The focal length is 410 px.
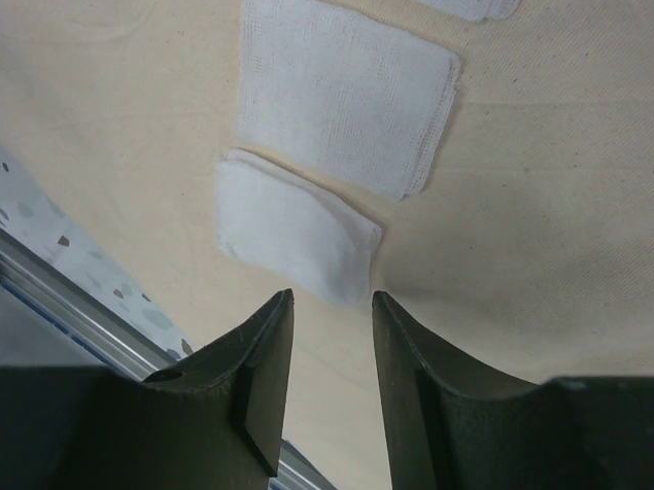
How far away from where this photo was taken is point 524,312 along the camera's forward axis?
138 millimetres

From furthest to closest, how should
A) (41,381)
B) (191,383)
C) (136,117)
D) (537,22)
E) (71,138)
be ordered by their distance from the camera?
1. (71,138)
2. (136,117)
3. (537,22)
4. (191,383)
5. (41,381)

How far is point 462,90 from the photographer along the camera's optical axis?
107 millimetres

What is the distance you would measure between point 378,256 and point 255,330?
66 millimetres

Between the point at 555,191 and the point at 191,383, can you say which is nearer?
the point at 191,383

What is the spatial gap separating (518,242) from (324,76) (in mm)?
78

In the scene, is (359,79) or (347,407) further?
(347,407)

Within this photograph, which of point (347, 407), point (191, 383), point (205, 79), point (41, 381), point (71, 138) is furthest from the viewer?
point (347, 407)

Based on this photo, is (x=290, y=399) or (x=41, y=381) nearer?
(x=41, y=381)

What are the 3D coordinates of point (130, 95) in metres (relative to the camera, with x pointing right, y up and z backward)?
(-0.080, 0.061, -0.166)

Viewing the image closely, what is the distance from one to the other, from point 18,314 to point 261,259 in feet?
1.267

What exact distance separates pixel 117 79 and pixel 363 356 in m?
0.161

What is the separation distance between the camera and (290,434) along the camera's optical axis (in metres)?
0.291

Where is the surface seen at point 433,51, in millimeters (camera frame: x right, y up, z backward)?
(27, 50, -104)

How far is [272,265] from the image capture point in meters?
0.187

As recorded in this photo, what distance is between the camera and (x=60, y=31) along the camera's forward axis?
0.163 metres

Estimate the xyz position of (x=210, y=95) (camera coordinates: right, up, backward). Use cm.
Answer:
(-4.2, 5.4, -14.7)

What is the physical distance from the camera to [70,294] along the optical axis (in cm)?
34.2

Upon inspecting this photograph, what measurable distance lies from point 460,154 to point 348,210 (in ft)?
0.149

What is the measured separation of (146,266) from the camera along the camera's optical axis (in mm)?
242

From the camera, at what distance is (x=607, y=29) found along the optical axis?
87 mm

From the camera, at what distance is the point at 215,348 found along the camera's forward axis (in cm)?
9.2

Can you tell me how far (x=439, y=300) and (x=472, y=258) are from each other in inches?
0.95
